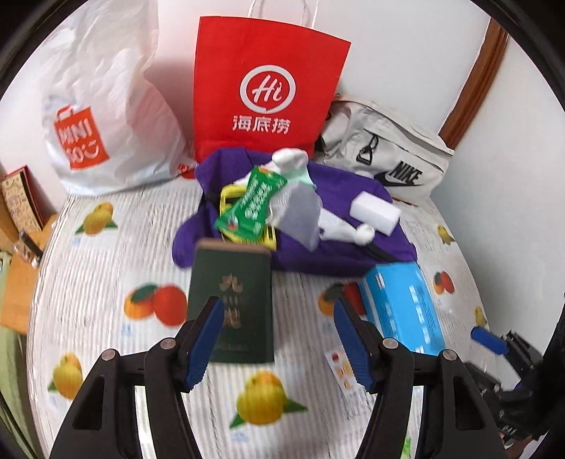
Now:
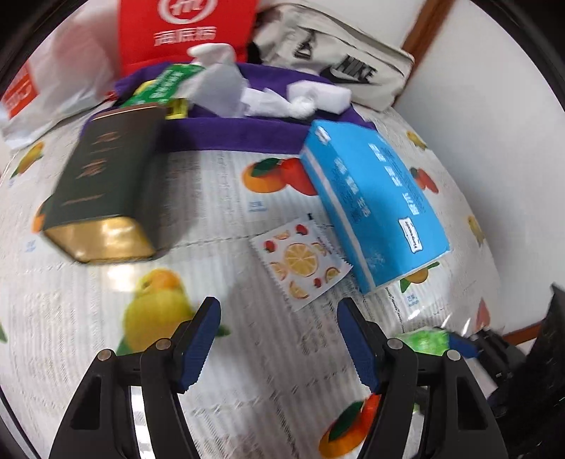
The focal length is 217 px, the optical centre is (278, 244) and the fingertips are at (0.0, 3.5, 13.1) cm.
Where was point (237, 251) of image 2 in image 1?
[315, 360]
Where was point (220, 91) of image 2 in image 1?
[303, 220]
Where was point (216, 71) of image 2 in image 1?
[299, 193]
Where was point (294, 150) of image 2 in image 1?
[354, 276]
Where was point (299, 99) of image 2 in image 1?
[362, 228]
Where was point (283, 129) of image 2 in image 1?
[350, 263]
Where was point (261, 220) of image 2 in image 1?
[330, 339]
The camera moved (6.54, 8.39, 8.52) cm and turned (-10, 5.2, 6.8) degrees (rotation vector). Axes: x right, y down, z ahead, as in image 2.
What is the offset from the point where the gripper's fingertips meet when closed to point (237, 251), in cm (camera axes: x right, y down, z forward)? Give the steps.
Match in image 1: (315, 360)
Lens distortion: too large to triangulate
Depth ≈ 16.2 cm
Right of the camera = (x - centre x) × depth / focal length = (237 - 278) × 16.2 / 217 = -3.1 cm
Down from the camera = (y - centre y) × depth / focal length = (251 - 244) × 16.2 / 217 = 0.5 cm
From the fingertips = (right, down, depth) - fingertips = (-3.1, 0.5, 16.2) - (0.0, 3.5, 13.1) = (-3.1, -3.0, 3.1) cm
If I closed now, would that point be between the fingertips? no
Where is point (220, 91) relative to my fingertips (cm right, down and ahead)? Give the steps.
Match in image 1: (303, 220)
Lens distortion: too large to triangulate
Depth ≈ 19.4 cm
Right of the camera ≈ -6.5 cm
Down from the camera ≈ -17.3 cm
From the fingertips = (right, down, depth) - fingertips = (-6.5, -17.3, 19.4) - (0.0, 3.5, 13.1) = (-6.5, -20.8, 6.3) cm
If I closed now, would that point be between the fingertips? no
